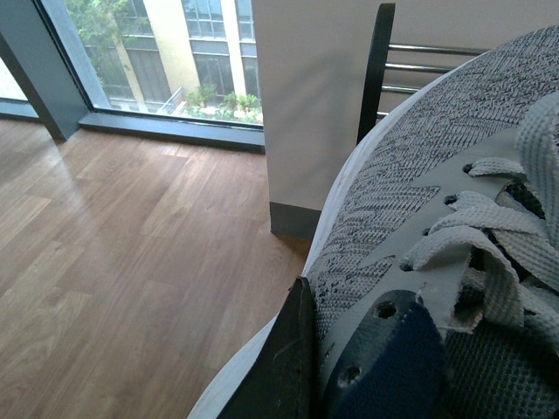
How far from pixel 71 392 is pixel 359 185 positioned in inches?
30.43

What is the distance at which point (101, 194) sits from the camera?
1.070 metres

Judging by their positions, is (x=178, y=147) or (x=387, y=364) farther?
(x=178, y=147)

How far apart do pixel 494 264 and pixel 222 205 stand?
95.2 centimetres

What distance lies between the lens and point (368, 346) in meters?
0.066

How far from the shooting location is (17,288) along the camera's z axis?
83.8 cm

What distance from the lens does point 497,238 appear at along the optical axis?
0.076 metres

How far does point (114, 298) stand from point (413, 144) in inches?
32.80

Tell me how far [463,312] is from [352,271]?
0.083ft

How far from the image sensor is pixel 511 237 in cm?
7.6

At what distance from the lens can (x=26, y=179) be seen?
1150 mm

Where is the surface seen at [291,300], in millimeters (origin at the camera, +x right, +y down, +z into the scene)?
(3, 21, 85)

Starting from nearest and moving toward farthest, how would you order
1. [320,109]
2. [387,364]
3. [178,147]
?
[387,364]
[320,109]
[178,147]

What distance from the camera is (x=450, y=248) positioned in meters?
0.074

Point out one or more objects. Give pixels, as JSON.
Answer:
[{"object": "large window", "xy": [175, 52]}]

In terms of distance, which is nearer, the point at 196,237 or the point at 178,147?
the point at 196,237

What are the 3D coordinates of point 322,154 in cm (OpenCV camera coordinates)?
(8.4, -11.5, 67.1)

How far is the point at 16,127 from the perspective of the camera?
140.5 centimetres
